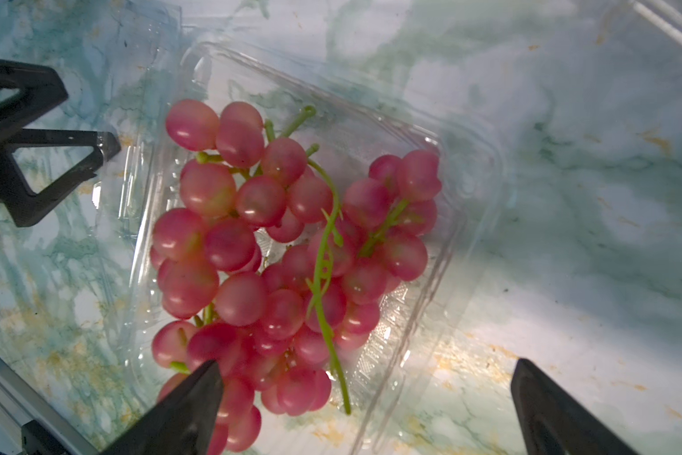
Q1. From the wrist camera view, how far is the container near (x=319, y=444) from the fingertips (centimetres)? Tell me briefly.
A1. My estimate: 11.3 cm.

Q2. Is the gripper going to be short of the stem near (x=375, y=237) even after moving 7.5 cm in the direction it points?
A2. No.

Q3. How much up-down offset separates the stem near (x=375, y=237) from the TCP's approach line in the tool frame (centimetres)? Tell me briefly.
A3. Just 2.4 cm up.

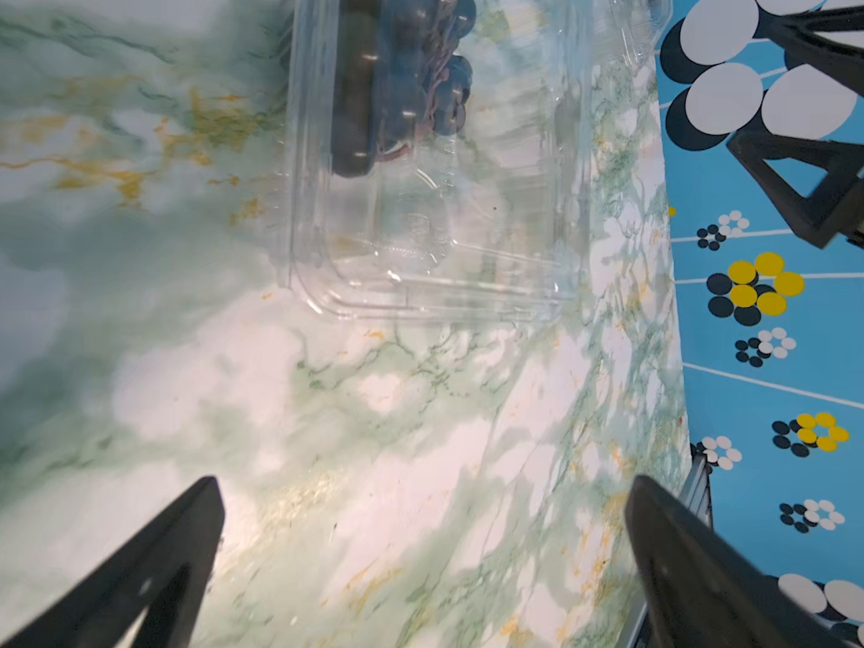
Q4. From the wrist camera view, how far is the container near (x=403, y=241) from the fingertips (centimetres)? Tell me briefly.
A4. My estimate: 11.9 cm.

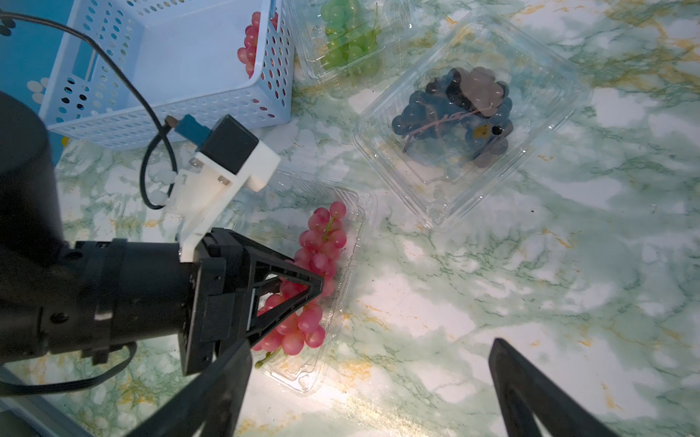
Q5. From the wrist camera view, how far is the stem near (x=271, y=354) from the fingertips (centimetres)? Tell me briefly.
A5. My estimate: 21.2 cm.

